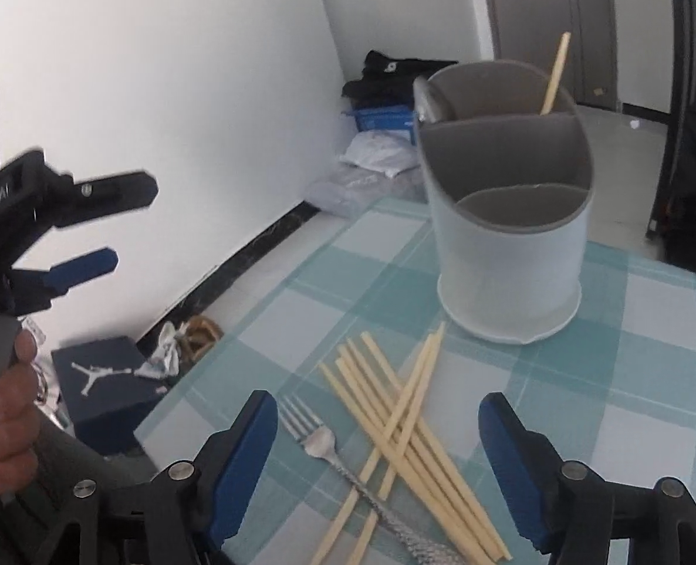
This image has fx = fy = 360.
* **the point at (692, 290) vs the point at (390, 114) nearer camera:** the point at (692, 290)
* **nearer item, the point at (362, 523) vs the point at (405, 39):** the point at (362, 523)
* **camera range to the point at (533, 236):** 6.8 inches
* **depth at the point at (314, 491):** 7.7 inches
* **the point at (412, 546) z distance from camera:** 6.1 inches
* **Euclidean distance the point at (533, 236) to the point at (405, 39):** 68.2 inches
